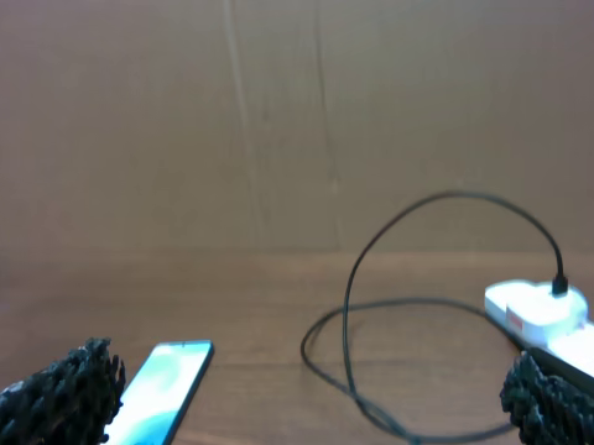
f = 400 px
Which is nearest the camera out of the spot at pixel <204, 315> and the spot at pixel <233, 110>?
spot at pixel <204, 315>
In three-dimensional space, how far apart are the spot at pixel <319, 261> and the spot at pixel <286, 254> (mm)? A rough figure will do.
72
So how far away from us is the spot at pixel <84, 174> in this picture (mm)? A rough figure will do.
801
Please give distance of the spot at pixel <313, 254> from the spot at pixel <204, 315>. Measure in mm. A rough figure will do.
213
